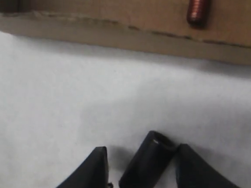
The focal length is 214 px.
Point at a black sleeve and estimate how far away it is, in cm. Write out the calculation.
Pixel: (146, 167)
Opposite edges: (132, 158), (161, 176)
Span in pixels = sqrt((161 - 132)^2 + (176 - 158)^2) = 34 px
Physical span: about 1.7 cm
Distance from the camera = focal length * physical span / span in pixels = 214 * 1.7 / 34 = 10.7 cm
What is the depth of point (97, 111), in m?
0.127
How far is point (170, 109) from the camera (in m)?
0.120
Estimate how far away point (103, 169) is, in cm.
10.0
